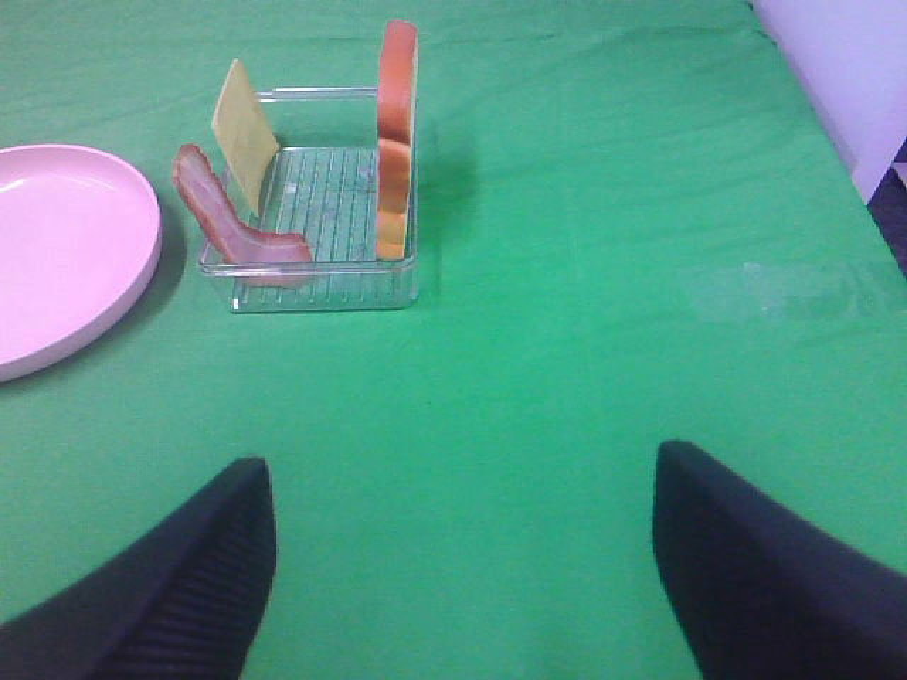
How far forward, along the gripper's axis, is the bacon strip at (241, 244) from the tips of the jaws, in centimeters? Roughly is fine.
37 cm
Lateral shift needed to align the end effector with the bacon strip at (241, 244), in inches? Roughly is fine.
5 in to the left
